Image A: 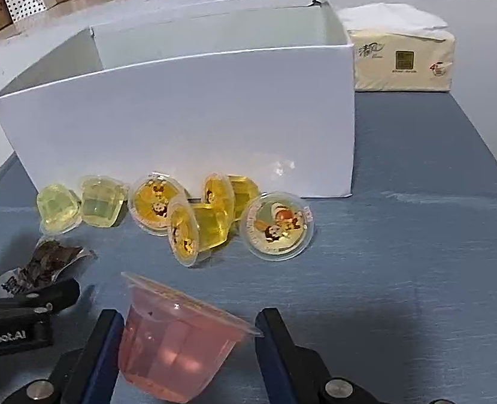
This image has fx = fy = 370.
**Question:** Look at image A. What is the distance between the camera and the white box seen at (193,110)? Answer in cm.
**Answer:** Relative to the camera, the white box seen at (193,110) sits at a depth of 24.2 cm.

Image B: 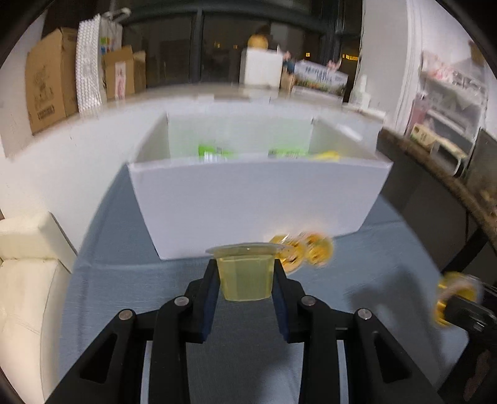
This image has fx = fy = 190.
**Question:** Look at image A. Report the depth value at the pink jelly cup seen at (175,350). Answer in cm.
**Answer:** The picture puts the pink jelly cup seen at (175,350) at a depth of 11.5 cm.

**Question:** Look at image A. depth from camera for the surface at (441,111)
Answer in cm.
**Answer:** Relative to the camera, the surface at (441,111) sits at a depth of 37.4 cm.

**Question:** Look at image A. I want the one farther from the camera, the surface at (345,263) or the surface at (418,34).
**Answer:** Comparing the surface at (418,34) and the surface at (345,263), the more distant object is the surface at (418,34).

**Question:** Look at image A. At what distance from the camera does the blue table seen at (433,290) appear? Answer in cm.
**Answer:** Judging by eye, the blue table seen at (433,290) is 21.1 cm from the camera.

